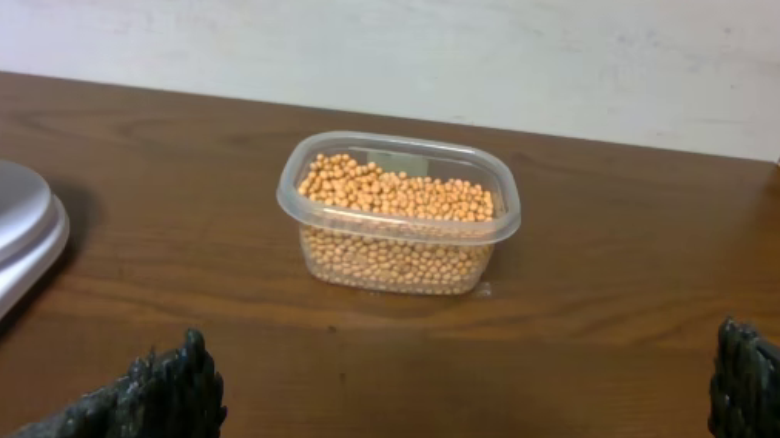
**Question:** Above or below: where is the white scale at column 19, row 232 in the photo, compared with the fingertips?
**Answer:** The white scale at column 19, row 232 appears above the fingertips in the photo.

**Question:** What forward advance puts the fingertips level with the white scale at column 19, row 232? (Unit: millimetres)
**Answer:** 183mm more.

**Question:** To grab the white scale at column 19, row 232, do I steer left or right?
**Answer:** For the white scale at column 19, row 232, it's left.

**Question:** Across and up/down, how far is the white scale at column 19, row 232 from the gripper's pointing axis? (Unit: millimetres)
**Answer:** Shift 256mm left and 64mm down.

